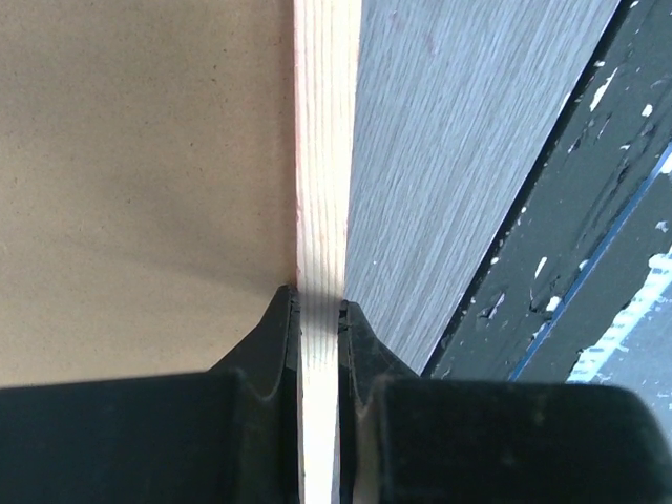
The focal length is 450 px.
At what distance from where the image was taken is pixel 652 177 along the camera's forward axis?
22.5cm

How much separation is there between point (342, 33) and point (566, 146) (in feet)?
0.474

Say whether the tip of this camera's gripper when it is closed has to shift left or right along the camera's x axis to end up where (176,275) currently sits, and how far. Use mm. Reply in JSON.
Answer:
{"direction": "left", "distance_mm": 67}

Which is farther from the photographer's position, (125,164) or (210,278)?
(210,278)

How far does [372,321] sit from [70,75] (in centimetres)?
17.5

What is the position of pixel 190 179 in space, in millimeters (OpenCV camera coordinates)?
(-57, -28, 177)

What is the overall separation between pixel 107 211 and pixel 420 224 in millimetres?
136

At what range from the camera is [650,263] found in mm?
261

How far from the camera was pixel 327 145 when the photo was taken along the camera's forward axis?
120mm

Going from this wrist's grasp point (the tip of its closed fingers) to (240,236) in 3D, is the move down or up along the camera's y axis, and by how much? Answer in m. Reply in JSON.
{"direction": "up", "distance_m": 0.025}

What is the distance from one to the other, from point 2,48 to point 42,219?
6.2cm

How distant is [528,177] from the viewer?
21.6cm

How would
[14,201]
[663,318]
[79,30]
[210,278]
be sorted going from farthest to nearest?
[663,318], [210,278], [14,201], [79,30]

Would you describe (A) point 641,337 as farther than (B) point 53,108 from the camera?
Yes

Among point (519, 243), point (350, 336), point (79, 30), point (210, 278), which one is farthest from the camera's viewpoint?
point (519, 243)

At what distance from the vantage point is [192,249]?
195 millimetres

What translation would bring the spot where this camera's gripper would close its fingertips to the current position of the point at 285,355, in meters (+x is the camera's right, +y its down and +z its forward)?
(-0.007, 0.003, -0.054)

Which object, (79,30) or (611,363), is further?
(611,363)

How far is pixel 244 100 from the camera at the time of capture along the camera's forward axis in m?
0.163

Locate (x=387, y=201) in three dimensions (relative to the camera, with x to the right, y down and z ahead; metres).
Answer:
(0.023, -0.023, 0.205)

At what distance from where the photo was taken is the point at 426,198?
209mm

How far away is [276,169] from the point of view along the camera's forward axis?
0.181m

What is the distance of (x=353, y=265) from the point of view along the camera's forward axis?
0.223 m

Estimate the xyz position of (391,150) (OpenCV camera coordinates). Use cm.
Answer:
(2.3, -4.3, 19.1)

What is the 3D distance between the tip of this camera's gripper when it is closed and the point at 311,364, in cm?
3.5

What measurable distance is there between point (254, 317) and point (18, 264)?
0.334 ft

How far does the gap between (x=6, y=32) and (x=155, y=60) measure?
43mm
